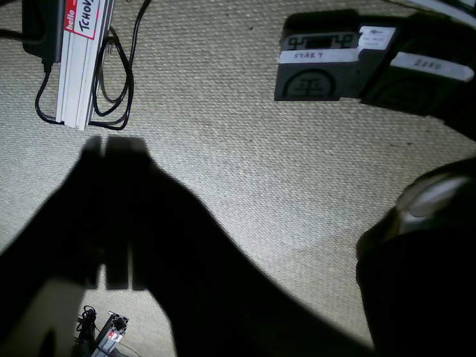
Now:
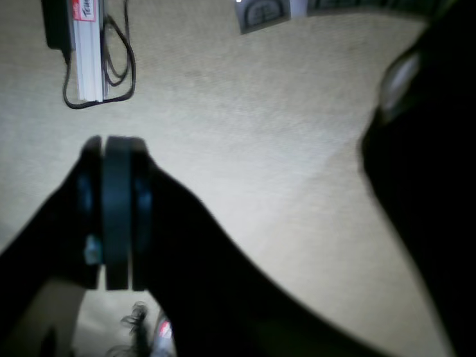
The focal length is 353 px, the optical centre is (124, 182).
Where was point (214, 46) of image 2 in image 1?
[236, 100]
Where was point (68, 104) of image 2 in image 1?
[40, 115]
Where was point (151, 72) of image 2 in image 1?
[151, 107]
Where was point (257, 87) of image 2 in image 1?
[272, 155]
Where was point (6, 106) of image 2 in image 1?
out of view
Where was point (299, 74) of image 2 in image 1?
[323, 155]
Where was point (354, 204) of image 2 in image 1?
[331, 280]
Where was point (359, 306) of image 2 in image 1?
hidden
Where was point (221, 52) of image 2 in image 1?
[243, 108]
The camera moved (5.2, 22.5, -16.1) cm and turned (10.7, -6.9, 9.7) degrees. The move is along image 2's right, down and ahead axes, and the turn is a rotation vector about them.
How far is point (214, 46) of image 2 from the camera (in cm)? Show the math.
In image 1: (236, 100)
Lens distortion: small
Corrected for the turn = (236, 100) rotated by (-10.7, 6.9, -9.7) degrees = (270, 144)
Disparity in y = 144 - 46 = 98 px
Pixels from centre = 144 - 182 = -38 px
Depth = (focal length × move down - pixels from centre × move ahead) / disparity = (353 × 22.5 - (-38) × (-16.1)) / 98 = (7942.5 - 611.8) / 98 = 7330.7 / 98 = 74.8 cm
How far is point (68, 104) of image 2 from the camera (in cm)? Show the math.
In image 1: (40, 115)
Lens distortion: small
Corrected for the turn = (40, 115) rotated by (-10.7, 6.9, -9.7) degrees = (80, 193)
Disparity in y = 193 - 104 = 89 px
Pixels from centre = 193 - 182 = 11 px
Depth = (focal length × move down - pixels from centre × move ahead) / disparity = (353 × 22.5 - 11 × (-16.1)) / 89 = (7942.5 - (-177.1)) / 89 = 8119.6 / 89 = 91.2 cm
